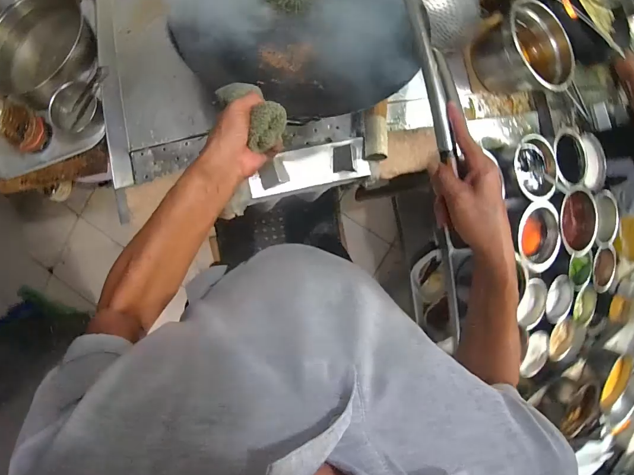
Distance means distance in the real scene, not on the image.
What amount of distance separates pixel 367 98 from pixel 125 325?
446 mm

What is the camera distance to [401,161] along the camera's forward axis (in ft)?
2.48

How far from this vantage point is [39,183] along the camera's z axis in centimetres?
64.9

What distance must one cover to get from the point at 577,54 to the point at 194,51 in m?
1.24

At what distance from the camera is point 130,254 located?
15.21 inches

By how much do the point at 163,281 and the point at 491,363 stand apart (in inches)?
16.18

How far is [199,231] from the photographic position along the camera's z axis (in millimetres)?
418

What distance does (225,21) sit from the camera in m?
0.51

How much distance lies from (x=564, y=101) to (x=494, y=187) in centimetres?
84.0

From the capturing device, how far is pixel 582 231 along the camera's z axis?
2.624ft

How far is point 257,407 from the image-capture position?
216mm

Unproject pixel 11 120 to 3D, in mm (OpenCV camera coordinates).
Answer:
(-567, -206, 474)

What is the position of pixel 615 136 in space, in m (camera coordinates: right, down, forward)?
(1.036, -0.299, 0.897)

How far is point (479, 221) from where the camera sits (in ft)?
1.14

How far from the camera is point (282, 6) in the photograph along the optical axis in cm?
57.9

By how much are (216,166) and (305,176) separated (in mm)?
337

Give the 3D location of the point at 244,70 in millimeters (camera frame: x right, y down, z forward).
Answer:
(-115, -274, 546)

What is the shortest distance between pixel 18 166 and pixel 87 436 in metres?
0.73
